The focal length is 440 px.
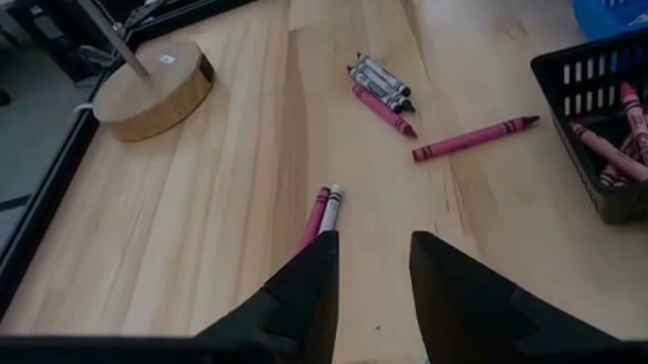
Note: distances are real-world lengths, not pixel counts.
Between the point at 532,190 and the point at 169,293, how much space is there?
0.866 ft

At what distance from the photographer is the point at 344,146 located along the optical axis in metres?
0.361

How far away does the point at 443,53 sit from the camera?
39.3 cm

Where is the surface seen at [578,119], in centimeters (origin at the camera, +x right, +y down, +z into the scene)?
(17.1, -4.2, 28.6)

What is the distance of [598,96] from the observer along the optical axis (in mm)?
276

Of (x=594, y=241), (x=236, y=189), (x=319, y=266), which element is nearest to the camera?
(x=319, y=266)

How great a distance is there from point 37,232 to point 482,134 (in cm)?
41.7

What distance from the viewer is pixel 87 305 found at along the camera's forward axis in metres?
0.349

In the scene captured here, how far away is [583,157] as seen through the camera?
0.709ft

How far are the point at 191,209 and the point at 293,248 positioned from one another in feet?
0.382

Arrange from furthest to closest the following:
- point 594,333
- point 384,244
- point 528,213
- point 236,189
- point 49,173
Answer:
point 49,173 > point 236,189 > point 384,244 > point 528,213 > point 594,333

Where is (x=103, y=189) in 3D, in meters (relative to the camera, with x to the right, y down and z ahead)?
(-0.222, 0.007, 0.447)

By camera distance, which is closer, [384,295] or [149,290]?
[384,295]

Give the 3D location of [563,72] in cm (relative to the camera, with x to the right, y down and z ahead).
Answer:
(15.2, -7.0, 26.9)

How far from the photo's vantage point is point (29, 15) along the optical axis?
2.721m

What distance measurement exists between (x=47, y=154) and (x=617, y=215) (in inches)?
108.82

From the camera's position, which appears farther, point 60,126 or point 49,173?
point 60,126

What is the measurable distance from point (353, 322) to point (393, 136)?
0.153 meters

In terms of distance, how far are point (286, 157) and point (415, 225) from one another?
13.9 cm

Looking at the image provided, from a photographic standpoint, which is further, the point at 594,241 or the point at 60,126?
the point at 60,126

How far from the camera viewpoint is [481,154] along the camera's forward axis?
0.305 meters

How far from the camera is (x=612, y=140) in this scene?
268 mm

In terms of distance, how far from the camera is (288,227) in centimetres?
32.7
